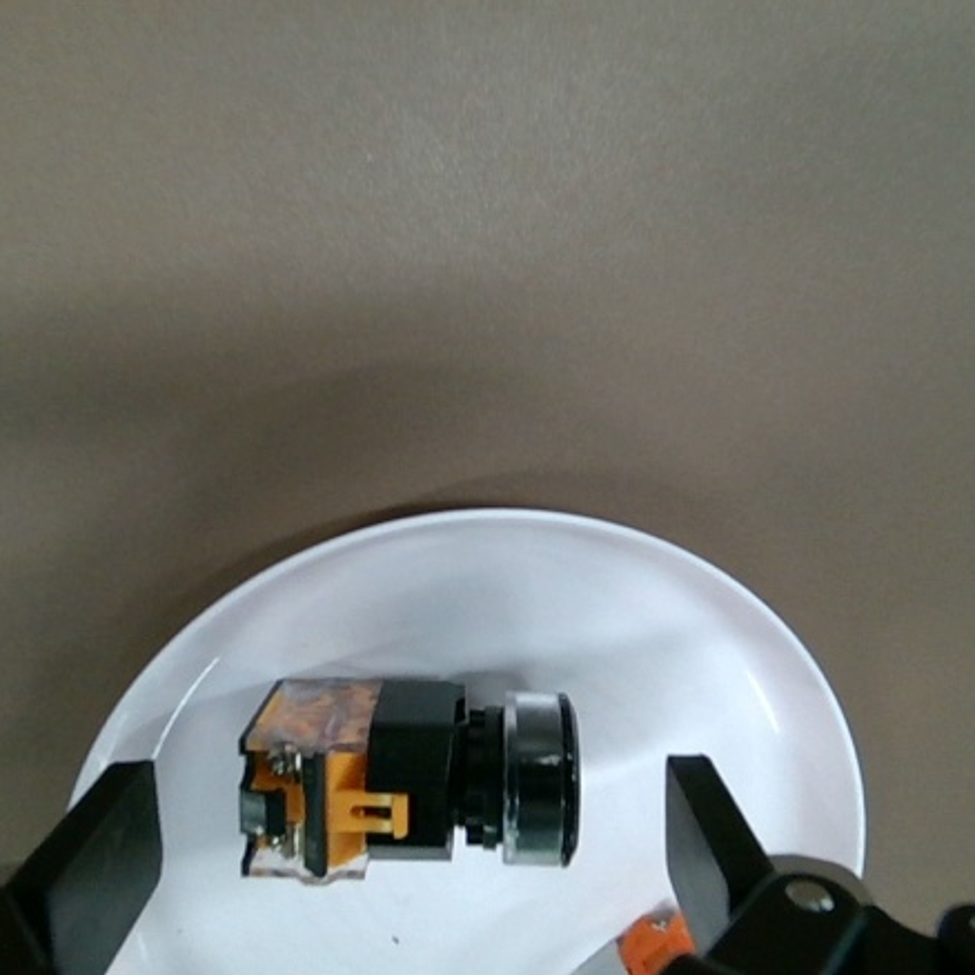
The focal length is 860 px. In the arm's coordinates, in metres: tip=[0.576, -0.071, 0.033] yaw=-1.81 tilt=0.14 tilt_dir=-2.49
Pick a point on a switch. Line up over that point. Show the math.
Switch: at (397, 780)
Spot straight below the gripper: (409, 756)
Error right in the image ~ -0.002 m
Error up in the image ~ -0.004 m
Image right, in the arm's axes = (cos(yaw), sin(yaw)) = (cos(-1.81), sin(-1.81)) = (-0.237, -0.972)
Image up, in the arm's axes = (-sin(yaw), cos(yaw)) = (0.972, -0.237)
Move = error right * image right + error up * image up = -0.002 * (-0.237, -0.972) + (-0.004) * (0.972, -0.237) = (-0.003, 0.003) m
Target = tip + move = (0.576, -0.071) + (-0.003, 0.003) = (0.573, -0.068) m
Length of the move = sqrt((-0.003)**2 + 0.003**2) = 0.004 m
Lined up before moving (within 0.02 m)? 0.004 < 0.02, so yes
